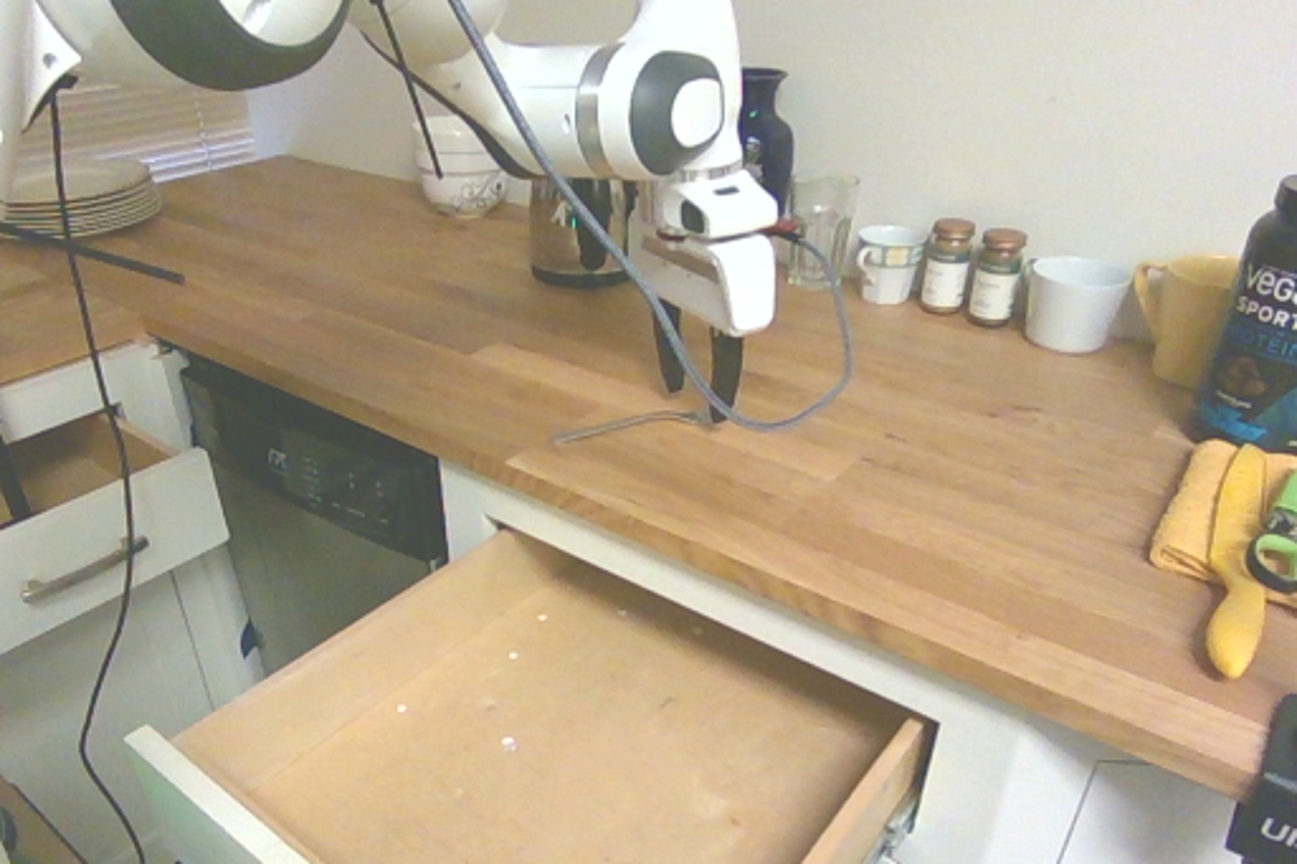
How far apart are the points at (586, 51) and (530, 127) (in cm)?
6.6
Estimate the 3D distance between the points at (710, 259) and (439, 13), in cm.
34.4
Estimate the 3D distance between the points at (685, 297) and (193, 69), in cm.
53.3
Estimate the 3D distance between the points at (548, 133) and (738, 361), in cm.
25.3
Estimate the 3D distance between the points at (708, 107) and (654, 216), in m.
0.115
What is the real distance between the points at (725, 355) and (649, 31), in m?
0.263
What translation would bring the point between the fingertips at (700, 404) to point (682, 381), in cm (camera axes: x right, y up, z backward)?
-1.4, 2.5, -2.9
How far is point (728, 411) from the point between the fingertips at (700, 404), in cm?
4.9
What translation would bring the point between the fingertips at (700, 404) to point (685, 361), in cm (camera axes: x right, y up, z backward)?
-1.2, 4.4, -2.1
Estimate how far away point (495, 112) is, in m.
0.722
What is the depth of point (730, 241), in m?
0.769
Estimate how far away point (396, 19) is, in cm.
51.1
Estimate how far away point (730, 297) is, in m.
0.776
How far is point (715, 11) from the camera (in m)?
0.731
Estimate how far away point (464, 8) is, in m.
0.515
